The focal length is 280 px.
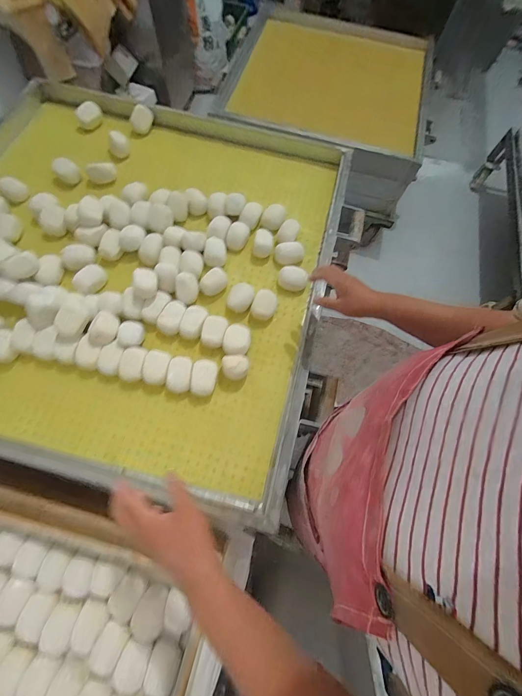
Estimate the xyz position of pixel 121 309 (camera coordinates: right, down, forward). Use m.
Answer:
(-0.311, -0.085, 0.637)

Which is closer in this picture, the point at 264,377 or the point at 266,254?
the point at 264,377

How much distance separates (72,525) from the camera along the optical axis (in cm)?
53.2

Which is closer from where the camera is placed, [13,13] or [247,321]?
[247,321]

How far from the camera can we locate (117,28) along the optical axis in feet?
4.707

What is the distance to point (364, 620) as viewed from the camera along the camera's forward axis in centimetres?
22.4

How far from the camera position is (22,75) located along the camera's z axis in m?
1.376

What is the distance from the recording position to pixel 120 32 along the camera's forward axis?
57.28 inches

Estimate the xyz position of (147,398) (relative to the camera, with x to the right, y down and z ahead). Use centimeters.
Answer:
(-24.2, 10.8, 60.9)

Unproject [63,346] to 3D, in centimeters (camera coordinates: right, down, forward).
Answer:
(-41.8, -0.3, 60.1)

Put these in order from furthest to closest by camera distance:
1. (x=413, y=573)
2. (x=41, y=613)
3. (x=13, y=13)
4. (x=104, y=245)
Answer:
(x=13, y=13) > (x=104, y=245) > (x=41, y=613) > (x=413, y=573)

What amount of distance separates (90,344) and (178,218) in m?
0.405

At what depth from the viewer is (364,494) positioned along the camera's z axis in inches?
10.26

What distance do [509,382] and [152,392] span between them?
22.86 inches

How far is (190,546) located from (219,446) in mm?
282

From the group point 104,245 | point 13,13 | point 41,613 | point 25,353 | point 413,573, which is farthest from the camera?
point 13,13

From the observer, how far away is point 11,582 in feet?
1.699

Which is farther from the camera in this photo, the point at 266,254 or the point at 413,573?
the point at 266,254

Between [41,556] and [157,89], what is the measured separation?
2320 mm

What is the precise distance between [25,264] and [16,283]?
0.157 feet

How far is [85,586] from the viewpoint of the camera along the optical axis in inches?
20.51

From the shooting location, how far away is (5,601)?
0.511 metres

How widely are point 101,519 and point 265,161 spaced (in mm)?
1014
